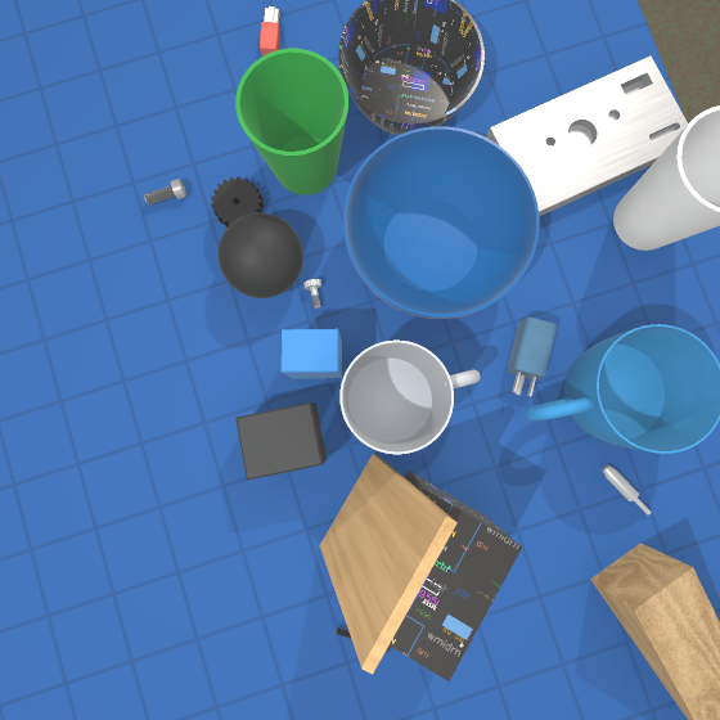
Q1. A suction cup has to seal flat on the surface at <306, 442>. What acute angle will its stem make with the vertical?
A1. around 0°

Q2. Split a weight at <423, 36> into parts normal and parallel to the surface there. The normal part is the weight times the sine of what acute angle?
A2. around 23°

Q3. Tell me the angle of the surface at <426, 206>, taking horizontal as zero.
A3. around 1°

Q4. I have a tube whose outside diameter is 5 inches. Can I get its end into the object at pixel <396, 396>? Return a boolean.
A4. false

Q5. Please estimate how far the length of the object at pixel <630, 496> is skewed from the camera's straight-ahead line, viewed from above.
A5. around 43°

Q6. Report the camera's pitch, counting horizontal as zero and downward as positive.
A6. around 84°

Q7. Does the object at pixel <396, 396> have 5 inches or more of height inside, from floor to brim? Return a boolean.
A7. false

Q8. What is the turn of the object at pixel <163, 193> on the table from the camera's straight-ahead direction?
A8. around 71°

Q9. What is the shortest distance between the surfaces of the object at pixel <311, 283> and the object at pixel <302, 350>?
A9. around 1 inch

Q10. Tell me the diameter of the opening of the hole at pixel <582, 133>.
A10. around 1 inch

